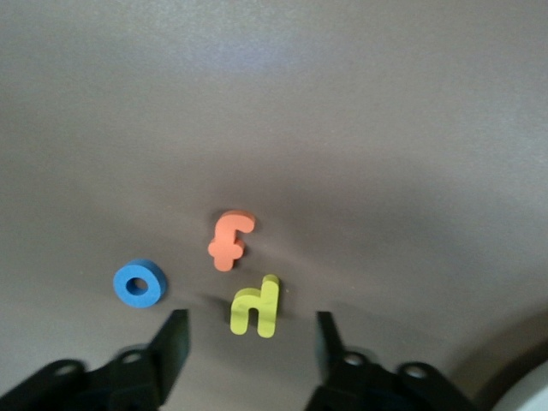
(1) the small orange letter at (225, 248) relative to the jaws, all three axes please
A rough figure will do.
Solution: 1 cm left, 4 cm up, 0 cm forward
